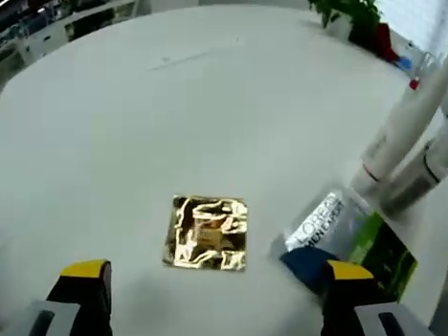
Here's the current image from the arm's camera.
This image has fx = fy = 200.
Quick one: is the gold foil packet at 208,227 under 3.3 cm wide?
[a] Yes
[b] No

b

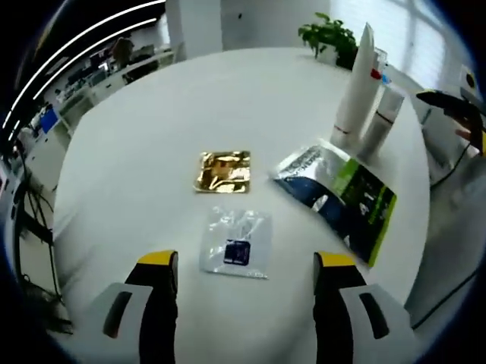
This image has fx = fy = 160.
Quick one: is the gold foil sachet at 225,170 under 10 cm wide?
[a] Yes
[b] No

a

